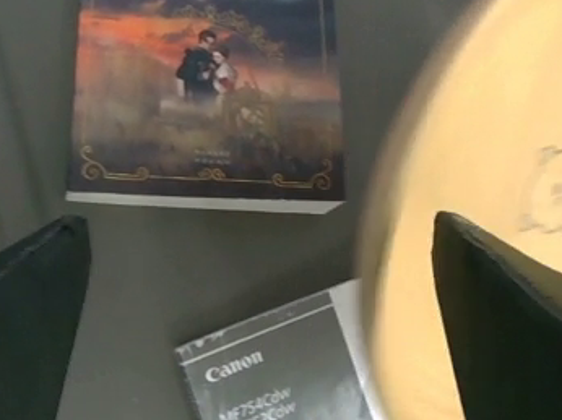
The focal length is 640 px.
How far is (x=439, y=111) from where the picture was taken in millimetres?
148

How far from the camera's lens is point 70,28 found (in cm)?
33.8

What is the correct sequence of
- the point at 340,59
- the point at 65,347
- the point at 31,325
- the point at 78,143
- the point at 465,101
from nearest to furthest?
1. the point at 31,325
2. the point at 65,347
3. the point at 465,101
4. the point at 78,143
5. the point at 340,59

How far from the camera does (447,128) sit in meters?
0.18

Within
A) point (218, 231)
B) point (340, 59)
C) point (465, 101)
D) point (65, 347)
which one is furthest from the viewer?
point (340, 59)

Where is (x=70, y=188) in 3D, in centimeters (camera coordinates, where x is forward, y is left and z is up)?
(30.5, 10.2, 1.0)

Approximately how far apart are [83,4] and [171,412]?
21.5cm

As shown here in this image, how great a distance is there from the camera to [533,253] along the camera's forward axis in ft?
0.73

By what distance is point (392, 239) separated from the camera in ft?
0.52

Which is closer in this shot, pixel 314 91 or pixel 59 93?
pixel 59 93

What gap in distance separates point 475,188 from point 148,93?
0.19m

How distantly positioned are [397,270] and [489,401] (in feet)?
0.23

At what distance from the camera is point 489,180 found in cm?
19.8

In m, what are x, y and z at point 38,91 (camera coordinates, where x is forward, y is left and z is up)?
(0.325, 0.128, 0.062)

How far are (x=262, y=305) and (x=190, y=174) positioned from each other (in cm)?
8.1

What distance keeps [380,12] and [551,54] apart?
23.9cm

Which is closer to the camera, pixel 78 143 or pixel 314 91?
pixel 78 143

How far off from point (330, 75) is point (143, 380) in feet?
0.63

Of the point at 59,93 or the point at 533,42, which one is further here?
the point at 59,93

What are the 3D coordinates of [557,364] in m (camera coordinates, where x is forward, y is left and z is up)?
(0.089, -0.037, -0.021)

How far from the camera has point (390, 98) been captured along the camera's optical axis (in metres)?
0.40

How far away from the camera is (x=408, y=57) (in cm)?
41.5

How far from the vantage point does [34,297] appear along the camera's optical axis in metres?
0.12
